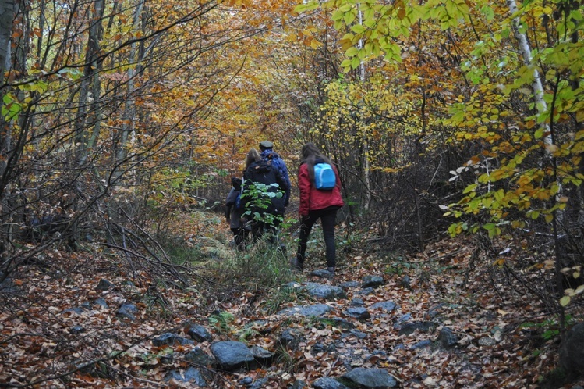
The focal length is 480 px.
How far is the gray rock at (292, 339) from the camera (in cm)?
533.6
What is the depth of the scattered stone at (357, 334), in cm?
567.2
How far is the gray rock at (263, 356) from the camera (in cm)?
506.8
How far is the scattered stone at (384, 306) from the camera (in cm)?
657.4
